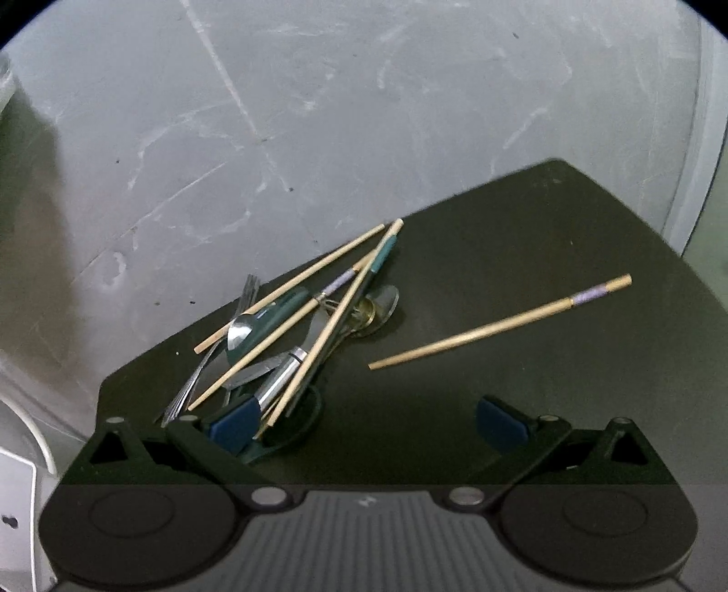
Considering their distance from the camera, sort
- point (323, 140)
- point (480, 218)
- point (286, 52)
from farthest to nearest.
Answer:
point (480, 218)
point (323, 140)
point (286, 52)

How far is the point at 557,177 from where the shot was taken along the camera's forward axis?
1.049 feet

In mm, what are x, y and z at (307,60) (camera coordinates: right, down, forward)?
(-49, -197, 206)

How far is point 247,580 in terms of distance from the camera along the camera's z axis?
0.03m

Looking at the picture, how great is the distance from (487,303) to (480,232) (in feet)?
0.28

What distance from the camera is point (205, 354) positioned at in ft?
1.03

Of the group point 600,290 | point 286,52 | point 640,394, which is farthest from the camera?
point 600,290

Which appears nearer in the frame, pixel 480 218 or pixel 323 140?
pixel 323 140

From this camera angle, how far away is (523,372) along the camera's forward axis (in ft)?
0.70

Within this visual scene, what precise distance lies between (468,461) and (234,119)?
0.30 meters

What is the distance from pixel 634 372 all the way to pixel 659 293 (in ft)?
0.28

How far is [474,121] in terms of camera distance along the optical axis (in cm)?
28.5

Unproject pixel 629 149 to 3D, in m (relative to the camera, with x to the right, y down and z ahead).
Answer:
(0.392, -0.247, 0.351)

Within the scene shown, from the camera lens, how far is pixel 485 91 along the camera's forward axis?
0.26 metres

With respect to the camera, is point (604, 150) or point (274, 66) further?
point (604, 150)

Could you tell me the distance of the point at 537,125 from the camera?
30.1cm

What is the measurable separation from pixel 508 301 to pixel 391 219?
15.6 centimetres

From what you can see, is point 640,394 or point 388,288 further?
point 388,288

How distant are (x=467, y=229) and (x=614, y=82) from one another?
0.30 metres

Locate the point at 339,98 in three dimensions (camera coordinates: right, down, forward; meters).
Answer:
(-0.026, -0.177, 0.238)

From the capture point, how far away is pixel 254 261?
0.33 m

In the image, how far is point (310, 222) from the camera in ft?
1.04

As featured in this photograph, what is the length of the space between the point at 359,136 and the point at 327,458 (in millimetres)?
262
